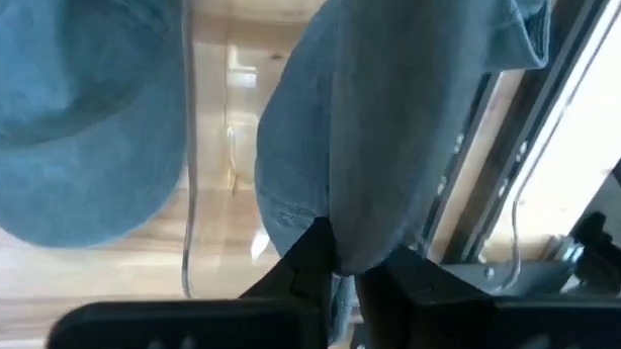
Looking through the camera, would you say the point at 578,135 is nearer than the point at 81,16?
No

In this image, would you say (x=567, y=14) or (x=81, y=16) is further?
(x=567, y=14)

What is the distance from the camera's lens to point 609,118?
0.246m

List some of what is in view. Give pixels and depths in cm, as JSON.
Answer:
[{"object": "soft cloth", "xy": [389, 133], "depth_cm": 7.4}]

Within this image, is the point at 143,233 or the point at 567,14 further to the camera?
the point at 143,233

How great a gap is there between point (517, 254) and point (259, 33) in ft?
0.976

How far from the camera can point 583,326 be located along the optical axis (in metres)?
0.034

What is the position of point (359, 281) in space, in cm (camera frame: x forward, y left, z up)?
(9.2, -1.4, -3.0)

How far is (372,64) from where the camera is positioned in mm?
75

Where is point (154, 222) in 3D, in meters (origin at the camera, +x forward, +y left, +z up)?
(0.244, 0.116, -0.035)

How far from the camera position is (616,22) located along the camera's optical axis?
0.643 feet

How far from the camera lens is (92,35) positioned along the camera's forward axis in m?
0.166

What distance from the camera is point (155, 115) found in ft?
0.606

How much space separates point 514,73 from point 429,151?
0.195 metres

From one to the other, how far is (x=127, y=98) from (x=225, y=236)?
0.128 m

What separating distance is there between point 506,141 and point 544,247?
138 millimetres

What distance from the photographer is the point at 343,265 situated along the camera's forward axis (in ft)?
0.283

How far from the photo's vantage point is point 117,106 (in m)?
0.175
